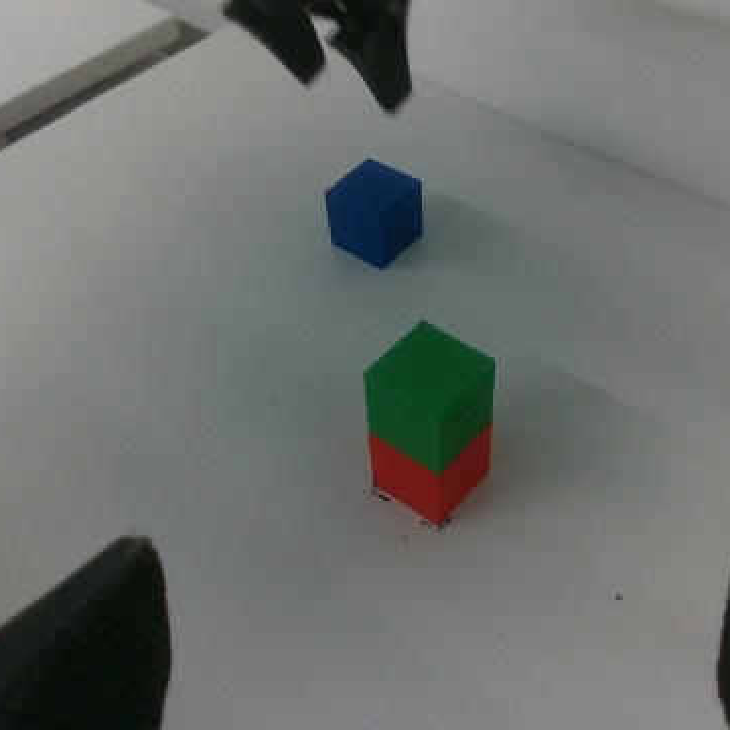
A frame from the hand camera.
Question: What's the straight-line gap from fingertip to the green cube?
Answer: 13.7 in away.

